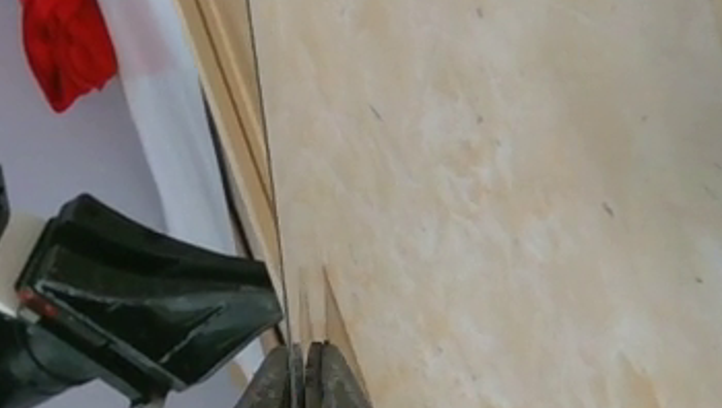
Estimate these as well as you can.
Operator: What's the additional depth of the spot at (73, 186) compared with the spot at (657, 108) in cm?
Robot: Something like 69.7 centimetres.
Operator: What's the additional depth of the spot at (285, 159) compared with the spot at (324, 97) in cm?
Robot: Something like 7.1 centimetres.
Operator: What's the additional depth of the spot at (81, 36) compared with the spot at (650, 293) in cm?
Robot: Something like 56.2 centimetres.
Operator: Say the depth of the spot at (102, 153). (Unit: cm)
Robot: It's about 86.8 centimetres away.
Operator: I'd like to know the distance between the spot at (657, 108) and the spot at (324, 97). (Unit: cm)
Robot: Around 17.6 centimetres, point to point.
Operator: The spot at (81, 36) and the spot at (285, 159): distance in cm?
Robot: Best guess: 42.0 centimetres.
